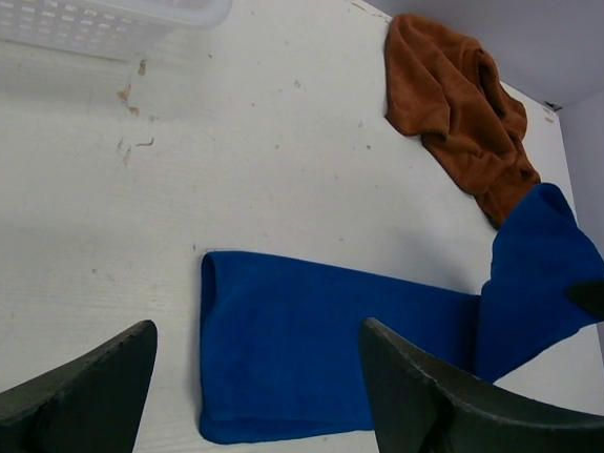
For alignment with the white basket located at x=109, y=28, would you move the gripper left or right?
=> left
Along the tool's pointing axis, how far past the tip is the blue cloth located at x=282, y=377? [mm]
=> 72
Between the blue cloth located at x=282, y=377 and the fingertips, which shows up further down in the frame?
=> the blue cloth located at x=282, y=377
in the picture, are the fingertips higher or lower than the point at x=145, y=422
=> higher
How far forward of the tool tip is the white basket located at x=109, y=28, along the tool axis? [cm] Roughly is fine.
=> 20
